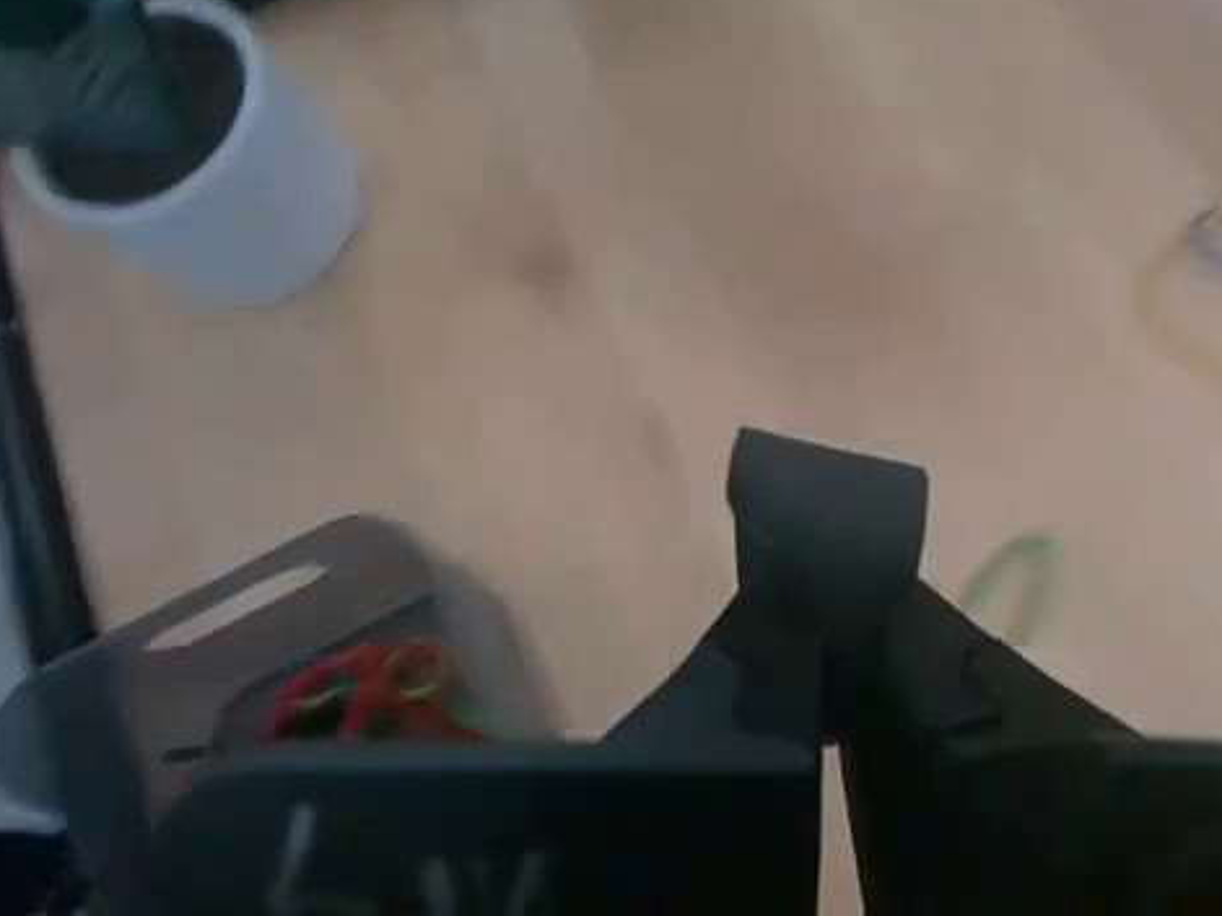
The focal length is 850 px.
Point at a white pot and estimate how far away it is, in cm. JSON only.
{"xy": [239, 232], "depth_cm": 31.5}
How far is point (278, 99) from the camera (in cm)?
31.3
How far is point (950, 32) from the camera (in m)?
0.360
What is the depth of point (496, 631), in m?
0.313
